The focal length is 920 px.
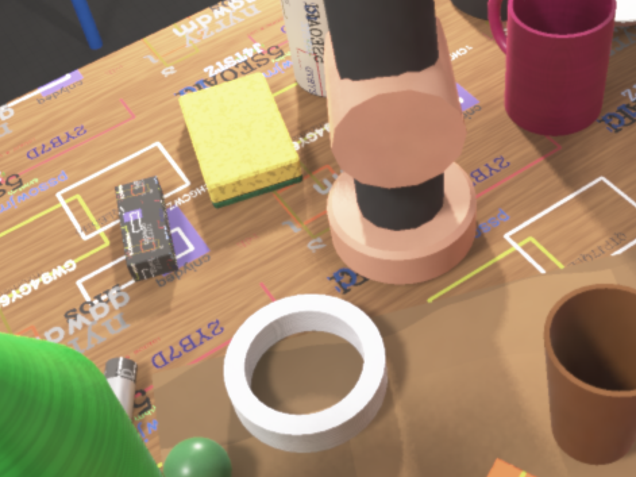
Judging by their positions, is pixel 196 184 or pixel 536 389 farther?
pixel 196 184

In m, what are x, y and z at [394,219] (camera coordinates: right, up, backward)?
(0.051, 0.012, -0.603)

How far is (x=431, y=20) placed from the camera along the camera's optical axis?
0.502 meters

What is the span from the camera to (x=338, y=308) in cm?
59.2

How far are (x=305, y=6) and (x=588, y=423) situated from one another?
370mm

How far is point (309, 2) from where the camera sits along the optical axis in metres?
0.679

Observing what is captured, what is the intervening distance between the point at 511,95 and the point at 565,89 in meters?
0.048

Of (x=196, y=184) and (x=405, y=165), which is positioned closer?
(x=405, y=165)

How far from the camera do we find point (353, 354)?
0.596 meters

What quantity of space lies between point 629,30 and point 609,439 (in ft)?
1.322

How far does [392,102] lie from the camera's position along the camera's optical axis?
1.663 feet

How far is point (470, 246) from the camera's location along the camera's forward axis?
0.634 metres

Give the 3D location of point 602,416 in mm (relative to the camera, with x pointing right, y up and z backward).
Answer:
(147, -92, -470)

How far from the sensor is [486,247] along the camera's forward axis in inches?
25.13

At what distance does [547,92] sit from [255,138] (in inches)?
8.64

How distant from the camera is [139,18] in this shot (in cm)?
195.5
